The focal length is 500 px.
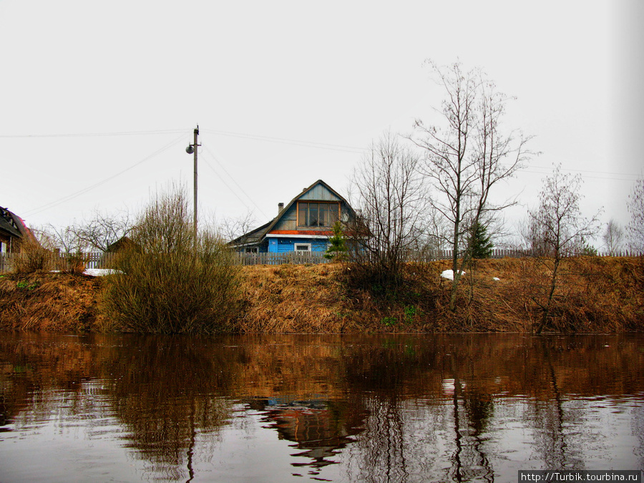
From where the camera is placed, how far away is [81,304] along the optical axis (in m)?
21.7

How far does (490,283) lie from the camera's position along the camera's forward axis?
79.2 feet

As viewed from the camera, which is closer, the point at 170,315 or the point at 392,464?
the point at 392,464

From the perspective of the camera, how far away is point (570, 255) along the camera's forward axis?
26.5 meters

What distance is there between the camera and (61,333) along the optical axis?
19344 mm

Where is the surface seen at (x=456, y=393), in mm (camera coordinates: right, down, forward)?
(1705, 1928, 6414)

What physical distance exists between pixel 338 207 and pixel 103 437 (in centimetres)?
3610

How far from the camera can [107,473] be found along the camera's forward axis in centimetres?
344

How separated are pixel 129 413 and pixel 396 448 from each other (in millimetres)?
2812

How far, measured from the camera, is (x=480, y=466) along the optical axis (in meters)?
3.61

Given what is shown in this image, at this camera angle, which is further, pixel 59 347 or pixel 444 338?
pixel 444 338

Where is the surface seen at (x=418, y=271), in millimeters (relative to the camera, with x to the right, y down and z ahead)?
(4544, 1419, 23828)

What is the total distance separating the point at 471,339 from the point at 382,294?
602cm

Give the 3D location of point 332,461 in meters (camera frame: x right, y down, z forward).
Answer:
(0.08, 1.61, 3.70)

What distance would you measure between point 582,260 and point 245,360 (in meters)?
22.9

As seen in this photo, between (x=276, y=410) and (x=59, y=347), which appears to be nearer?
(x=276, y=410)

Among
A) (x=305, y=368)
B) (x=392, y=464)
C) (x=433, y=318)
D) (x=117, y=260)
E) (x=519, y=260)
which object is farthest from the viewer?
(x=519, y=260)

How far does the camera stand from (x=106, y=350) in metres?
12.2

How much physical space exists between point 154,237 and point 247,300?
6197 mm

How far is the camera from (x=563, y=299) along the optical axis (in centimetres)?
2172

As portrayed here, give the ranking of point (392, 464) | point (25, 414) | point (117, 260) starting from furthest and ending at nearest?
point (117, 260), point (25, 414), point (392, 464)

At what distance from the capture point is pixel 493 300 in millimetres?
22391

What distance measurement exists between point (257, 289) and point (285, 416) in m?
17.7
